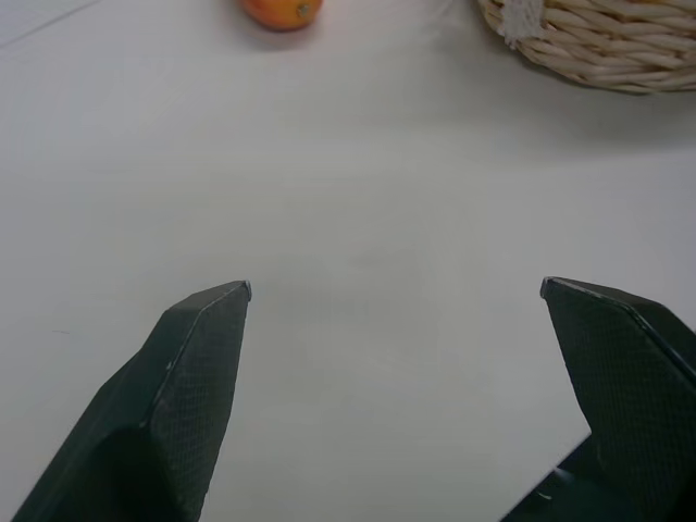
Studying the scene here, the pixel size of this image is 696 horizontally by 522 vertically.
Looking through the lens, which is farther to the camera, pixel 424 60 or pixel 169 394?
pixel 424 60

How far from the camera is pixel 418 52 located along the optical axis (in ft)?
0.929

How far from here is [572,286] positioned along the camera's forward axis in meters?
0.090

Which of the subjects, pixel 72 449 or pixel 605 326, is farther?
pixel 605 326

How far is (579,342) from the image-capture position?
8.5cm

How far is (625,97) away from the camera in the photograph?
0.846ft

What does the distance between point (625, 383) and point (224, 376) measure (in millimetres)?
71

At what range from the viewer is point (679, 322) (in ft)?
0.225

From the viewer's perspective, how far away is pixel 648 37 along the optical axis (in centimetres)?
21.7

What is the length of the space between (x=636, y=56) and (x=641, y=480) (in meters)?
0.244

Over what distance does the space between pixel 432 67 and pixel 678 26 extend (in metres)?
0.128

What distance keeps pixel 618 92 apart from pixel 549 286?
0.751ft

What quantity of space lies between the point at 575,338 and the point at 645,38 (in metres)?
0.215

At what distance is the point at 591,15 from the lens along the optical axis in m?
0.222

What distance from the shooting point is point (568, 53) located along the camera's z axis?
9.64 inches

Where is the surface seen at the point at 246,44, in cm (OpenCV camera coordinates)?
(-7.0, -15.2, 29.5)

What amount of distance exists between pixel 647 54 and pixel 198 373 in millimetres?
273

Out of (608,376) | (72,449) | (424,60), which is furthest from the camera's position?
(424,60)

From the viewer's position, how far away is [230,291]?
0.088 meters

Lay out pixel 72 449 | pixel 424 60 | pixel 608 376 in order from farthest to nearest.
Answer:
pixel 424 60, pixel 608 376, pixel 72 449

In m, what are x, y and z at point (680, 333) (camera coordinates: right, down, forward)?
(0.052, 0.011, 0.066)

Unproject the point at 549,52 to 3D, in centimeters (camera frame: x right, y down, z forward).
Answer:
(11.9, -12.4, 25.0)
